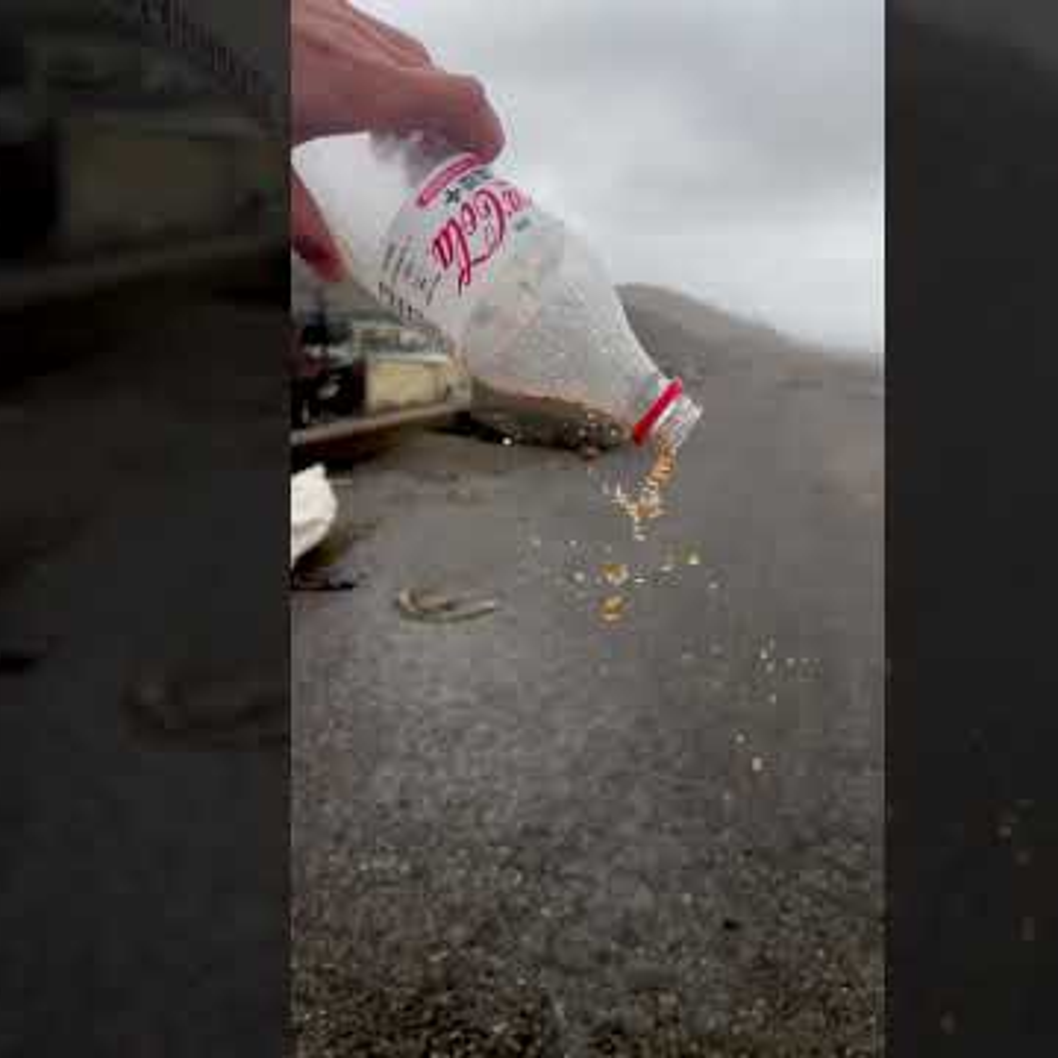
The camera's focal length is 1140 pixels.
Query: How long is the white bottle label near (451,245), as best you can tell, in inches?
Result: 2.7 in
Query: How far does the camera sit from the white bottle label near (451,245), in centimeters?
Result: 46.1 cm
